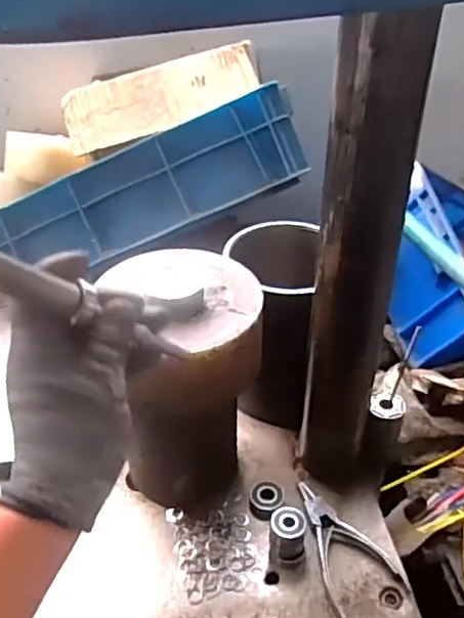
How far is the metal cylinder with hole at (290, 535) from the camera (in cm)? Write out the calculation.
Endpoints: (288, 506), (288, 564)
Real size ≈ 5.4 cm
Size in pixels = 564 - 506 = 58 px
Focal length ≈ 640 px
Distance = focal length × real size / size in pixels = 640 × 5.4 / 58 = 59.6 cm
